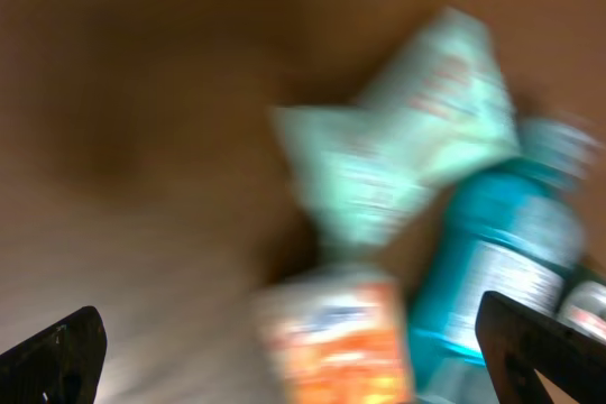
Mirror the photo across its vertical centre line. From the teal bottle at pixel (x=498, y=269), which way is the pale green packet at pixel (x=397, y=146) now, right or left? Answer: Right
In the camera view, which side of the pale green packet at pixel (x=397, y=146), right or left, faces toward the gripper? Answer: Left
